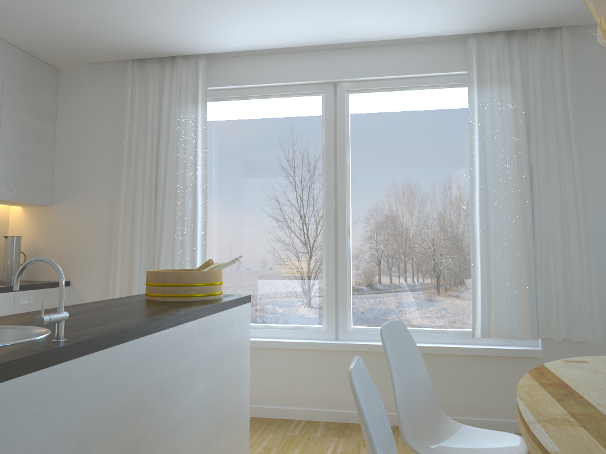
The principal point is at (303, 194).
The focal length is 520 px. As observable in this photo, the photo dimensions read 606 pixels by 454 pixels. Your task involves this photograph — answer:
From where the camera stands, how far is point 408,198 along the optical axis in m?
3.82

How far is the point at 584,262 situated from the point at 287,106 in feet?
7.69

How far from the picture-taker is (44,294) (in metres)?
3.87

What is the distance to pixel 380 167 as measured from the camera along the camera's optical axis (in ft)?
12.7

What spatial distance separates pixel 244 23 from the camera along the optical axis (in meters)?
3.51

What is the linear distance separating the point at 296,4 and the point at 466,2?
3.41ft

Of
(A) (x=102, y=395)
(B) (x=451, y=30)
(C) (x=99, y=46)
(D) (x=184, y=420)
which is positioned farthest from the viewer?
(C) (x=99, y=46)

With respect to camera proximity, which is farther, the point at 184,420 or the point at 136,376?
the point at 184,420

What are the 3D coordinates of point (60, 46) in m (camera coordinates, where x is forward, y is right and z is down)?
(3.90, -1.81, -1.10)

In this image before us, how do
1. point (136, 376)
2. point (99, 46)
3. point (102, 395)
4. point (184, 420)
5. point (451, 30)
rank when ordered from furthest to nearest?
point (99, 46)
point (451, 30)
point (184, 420)
point (136, 376)
point (102, 395)

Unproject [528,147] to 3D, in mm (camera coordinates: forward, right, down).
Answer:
(3575, 1541, -318)

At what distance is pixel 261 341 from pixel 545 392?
2383 mm

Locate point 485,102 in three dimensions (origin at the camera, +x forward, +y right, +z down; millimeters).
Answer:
(3656, 1274, -639)

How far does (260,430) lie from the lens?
3.47 meters

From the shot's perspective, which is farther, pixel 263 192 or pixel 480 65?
pixel 263 192

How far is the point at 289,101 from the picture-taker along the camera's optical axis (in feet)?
13.4

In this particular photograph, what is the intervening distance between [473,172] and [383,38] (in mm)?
1149

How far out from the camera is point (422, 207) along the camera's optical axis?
149 inches

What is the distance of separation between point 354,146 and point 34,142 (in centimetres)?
248

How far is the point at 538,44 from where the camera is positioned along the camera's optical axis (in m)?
3.60

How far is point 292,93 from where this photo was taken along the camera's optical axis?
404 centimetres

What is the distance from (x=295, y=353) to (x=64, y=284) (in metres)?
2.62

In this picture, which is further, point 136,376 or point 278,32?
point 278,32
